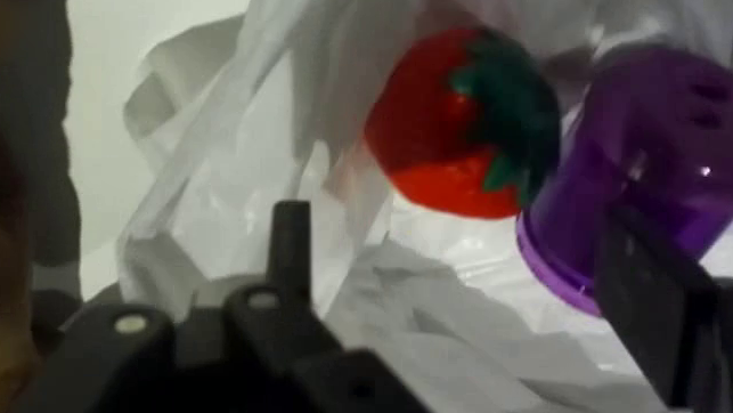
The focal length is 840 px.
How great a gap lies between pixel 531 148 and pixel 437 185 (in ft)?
0.077

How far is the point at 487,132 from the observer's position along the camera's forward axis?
0.190 m

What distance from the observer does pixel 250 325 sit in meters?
0.118

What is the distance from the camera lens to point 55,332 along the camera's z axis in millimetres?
338

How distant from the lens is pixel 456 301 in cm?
29.8

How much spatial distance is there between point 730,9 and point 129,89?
16.2 centimetres

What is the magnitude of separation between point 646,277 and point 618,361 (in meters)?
0.171

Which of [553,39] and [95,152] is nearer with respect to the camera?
[553,39]

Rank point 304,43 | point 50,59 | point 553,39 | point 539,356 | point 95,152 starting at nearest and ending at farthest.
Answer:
1. point 304,43
2. point 553,39
3. point 50,59
4. point 95,152
5. point 539,356

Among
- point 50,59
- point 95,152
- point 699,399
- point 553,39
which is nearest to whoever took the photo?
point 699,399

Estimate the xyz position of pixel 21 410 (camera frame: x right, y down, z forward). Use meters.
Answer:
(-0.041, 0.024, 0.098)

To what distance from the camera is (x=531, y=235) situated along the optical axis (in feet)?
0.721

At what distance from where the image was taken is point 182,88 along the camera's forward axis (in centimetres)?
22.7

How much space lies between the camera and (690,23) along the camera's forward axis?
0.673 ft

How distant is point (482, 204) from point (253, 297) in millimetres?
91

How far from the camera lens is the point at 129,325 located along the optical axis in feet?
0.373

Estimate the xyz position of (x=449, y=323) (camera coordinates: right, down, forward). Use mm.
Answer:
(29, 41, 302)

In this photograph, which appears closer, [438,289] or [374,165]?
[374,165]

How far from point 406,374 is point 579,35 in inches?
5.08

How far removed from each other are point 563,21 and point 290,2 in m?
0.087

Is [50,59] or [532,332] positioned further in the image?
[532,332]

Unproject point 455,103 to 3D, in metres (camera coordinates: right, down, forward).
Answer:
(0.020, -0.023, 0.188)

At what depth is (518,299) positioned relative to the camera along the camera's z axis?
11.65 inches
